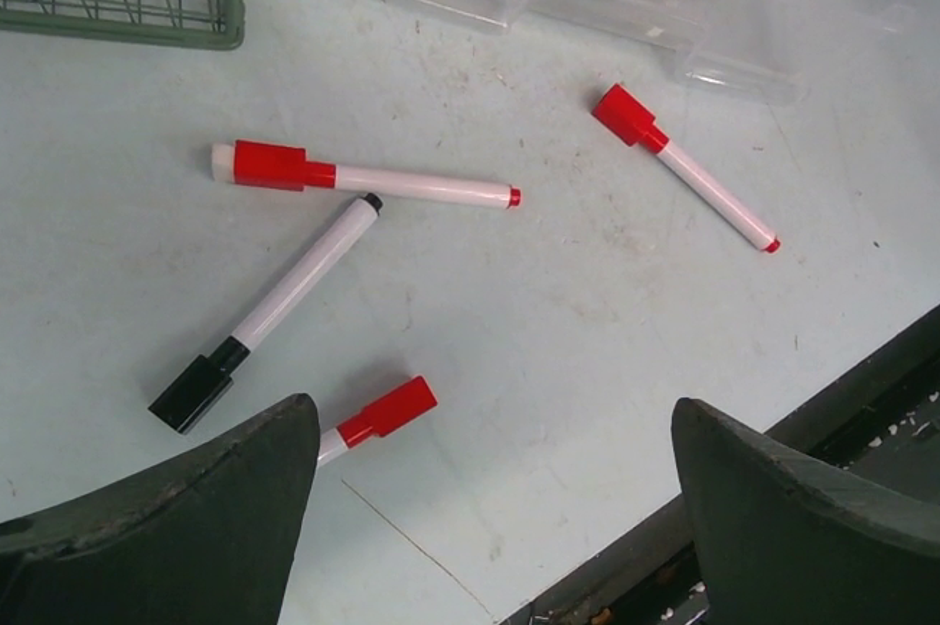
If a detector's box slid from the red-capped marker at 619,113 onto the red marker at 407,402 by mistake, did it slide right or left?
left
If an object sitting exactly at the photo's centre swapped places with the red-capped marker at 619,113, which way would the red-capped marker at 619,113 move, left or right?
left
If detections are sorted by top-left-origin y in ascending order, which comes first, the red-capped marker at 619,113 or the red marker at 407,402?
the red-capped marker
